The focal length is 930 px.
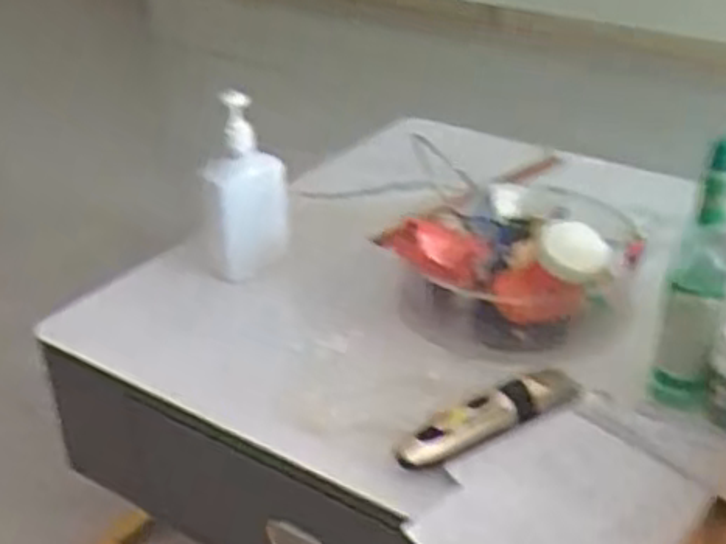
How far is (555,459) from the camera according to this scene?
29.72 inches

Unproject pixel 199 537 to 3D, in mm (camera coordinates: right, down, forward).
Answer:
(-161, 262, 926)

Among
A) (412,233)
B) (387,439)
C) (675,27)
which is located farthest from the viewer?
(675,27)

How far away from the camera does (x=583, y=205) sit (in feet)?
3.32

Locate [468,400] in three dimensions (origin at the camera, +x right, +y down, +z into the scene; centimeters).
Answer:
(9.0, 10.9, 79.0)

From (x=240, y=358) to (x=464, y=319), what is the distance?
21.9 centimetres

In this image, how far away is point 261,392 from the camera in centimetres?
87.0

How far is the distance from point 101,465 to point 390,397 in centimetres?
33.9

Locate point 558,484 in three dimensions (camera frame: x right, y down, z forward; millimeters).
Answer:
(153, 166, 728)

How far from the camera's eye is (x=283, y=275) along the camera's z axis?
1042 mm

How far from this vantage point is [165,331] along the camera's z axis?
0.93 meters

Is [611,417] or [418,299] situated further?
[418,299]

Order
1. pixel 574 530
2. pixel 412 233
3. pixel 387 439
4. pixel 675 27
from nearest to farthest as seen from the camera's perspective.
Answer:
pixel 574 530 → pixel 387 439 → pixel 412 233 → pixel 675 27

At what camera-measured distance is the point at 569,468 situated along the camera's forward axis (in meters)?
0.74

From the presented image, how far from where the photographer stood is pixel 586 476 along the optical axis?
0.73 m

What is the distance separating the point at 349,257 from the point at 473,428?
1.157 feet

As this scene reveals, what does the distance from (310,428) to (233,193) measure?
321mm

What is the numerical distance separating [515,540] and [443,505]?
59mm

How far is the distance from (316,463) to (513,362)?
0.767ft

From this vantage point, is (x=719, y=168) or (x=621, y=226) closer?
(x=719, y=168)

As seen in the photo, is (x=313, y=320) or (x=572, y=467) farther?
(x=313, y=320)

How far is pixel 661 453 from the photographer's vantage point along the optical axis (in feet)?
2.41

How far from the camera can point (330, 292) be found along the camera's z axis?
1005mm
